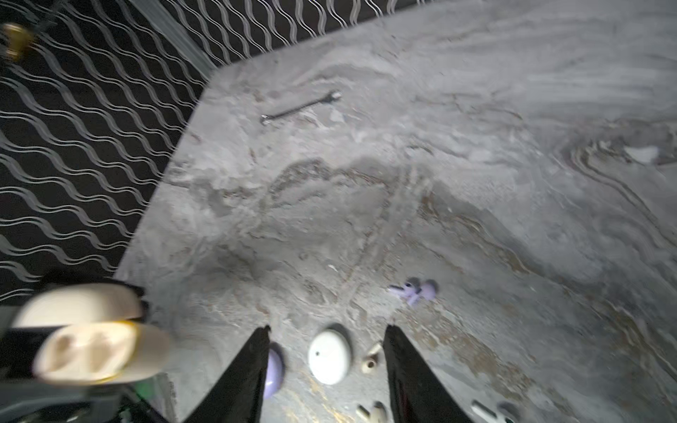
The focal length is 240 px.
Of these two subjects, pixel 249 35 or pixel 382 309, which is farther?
pixel 249 35

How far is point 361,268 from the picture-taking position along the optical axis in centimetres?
29.8

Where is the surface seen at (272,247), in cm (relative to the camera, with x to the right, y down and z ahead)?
(-8.4, 6.2, 36.9)

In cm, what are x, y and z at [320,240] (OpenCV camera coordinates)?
(-0.9, 4.7, 33.8)

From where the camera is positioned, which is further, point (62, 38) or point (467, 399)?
point (62, 38)

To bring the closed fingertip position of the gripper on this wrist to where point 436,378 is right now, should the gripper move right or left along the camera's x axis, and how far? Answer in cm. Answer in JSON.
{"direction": "right", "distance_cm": 3.3}

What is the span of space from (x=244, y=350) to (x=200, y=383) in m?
0.349

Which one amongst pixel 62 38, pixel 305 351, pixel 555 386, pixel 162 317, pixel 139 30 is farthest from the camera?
pixel 139 30

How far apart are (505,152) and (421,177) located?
3.75 inches

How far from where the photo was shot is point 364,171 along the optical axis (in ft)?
1.149

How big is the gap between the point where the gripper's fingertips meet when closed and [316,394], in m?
0.227

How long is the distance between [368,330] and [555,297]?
17.8cm

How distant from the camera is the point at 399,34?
42.9 centimetres

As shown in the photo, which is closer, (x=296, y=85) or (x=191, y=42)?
(x=296, y=85)

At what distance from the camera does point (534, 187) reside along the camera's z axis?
25.1 centimetres

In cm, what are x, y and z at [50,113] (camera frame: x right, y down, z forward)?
(-55.5, -17.4, 47.4)

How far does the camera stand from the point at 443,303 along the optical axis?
24.7cm

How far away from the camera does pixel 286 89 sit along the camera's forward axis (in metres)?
0.513

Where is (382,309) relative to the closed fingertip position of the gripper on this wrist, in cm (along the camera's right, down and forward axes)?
(6.5, 6.1, 17.5)

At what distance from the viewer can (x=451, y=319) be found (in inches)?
9.43

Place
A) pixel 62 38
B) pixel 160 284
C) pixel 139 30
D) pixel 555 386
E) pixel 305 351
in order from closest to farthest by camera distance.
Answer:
pixel 555 386
pixel 305 351
pixel 160 284
pixel 62 38
pixel 139 30

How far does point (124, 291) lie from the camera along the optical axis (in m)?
0.110

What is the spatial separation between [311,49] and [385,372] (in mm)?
579

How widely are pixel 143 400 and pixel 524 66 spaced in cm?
70.6

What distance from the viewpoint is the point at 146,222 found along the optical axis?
0.551m

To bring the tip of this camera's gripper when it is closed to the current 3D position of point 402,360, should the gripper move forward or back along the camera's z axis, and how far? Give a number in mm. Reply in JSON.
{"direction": "back", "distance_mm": 18}

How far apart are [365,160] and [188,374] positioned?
0.395 metres
